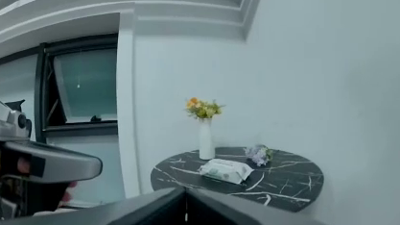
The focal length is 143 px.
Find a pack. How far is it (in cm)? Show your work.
Location: (227, 169)
Endpoints: (201, 166), (249, 175)
Apparent span = √((249 - 201)² + (175 - 166)²) = 49 px
Physical span ≈ 19.5 cm
Depth = focal length · physical span / apparent span = 143 · 19.5 / 49 = 56.9 cm
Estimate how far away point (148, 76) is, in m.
1.01
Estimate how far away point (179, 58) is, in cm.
105.5
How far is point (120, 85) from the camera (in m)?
0.93
